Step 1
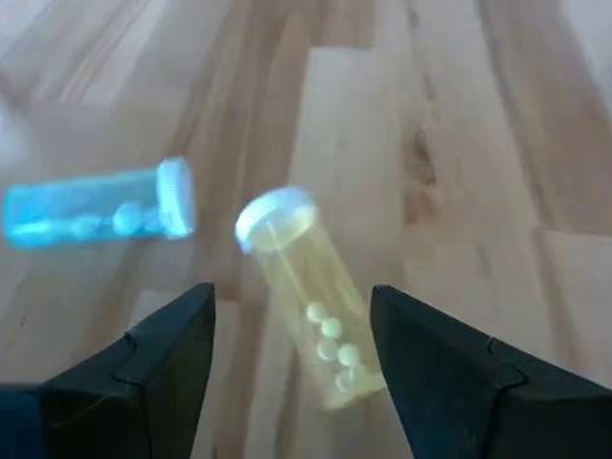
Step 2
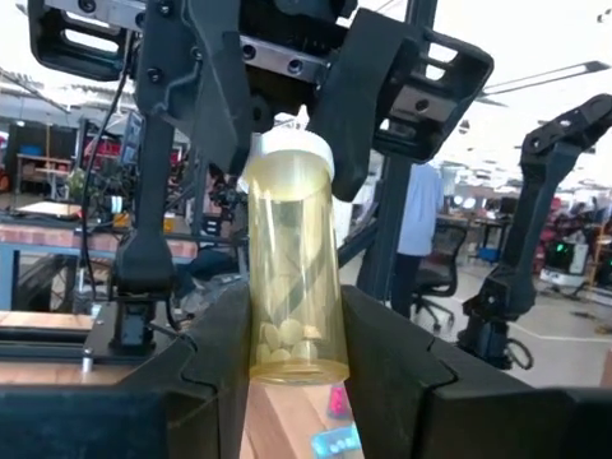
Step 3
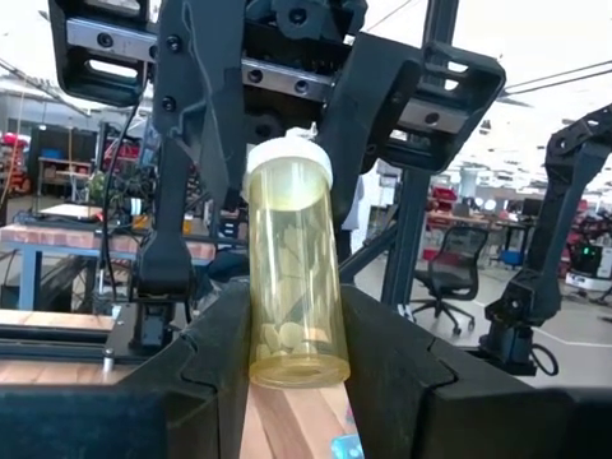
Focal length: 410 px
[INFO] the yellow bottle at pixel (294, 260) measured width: 0.022 m
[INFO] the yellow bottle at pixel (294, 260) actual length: 0.069 m
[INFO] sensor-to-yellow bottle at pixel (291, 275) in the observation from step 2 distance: 0.096 m
